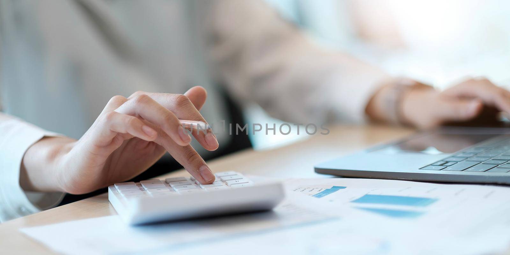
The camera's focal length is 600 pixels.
At full length, the white calculator at (192, 197) measures close to 0.140 m.
The depth of the white calculator at (192, 197) is 0.476 m.
